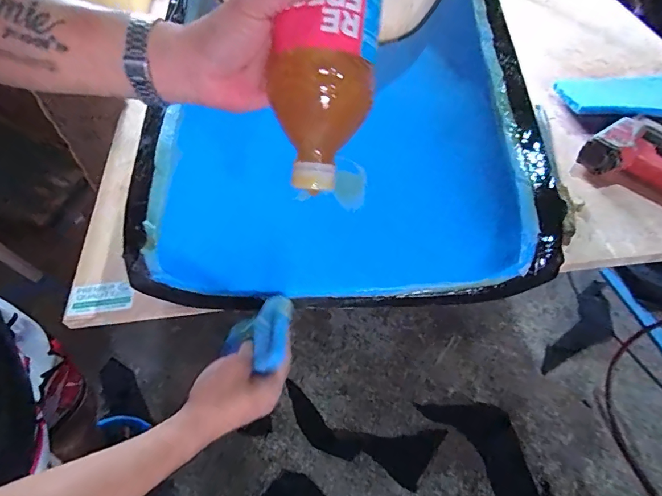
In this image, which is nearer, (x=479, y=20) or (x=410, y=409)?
(x=479, y=20)

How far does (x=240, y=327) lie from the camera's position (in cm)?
44.7

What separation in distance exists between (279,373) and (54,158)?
1.720 m

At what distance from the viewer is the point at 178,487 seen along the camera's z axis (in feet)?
3.300

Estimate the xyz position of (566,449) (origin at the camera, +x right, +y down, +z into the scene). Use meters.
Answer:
(0.592, 0.510, 1.068)

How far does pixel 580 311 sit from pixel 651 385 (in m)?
0.251

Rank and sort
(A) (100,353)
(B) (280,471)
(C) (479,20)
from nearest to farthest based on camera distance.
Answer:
(C) (479,20), (B) (280,471), (A) (100,353)

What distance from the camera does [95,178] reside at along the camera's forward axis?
0.885 meters

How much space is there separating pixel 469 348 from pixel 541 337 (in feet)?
0.709

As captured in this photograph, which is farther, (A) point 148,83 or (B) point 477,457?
(B) point 477,457

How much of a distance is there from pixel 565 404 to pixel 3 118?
2.144 metres

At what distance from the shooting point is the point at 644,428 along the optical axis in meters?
1.093

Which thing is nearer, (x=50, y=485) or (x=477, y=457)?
(x=50, y=485)

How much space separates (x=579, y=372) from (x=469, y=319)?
317mm

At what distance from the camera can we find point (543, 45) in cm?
85.9

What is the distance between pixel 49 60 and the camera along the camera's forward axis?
296mm

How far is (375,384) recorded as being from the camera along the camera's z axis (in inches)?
45.92

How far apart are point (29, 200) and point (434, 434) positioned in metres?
1.586

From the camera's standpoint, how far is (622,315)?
1.273 m

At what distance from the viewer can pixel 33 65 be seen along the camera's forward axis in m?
0.300

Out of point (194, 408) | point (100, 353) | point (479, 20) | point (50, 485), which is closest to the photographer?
point (50, 485)

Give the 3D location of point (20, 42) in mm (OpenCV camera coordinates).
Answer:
(-212, -140, 290)

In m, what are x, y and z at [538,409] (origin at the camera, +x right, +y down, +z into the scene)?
(0.550, 0.432, 1.124)
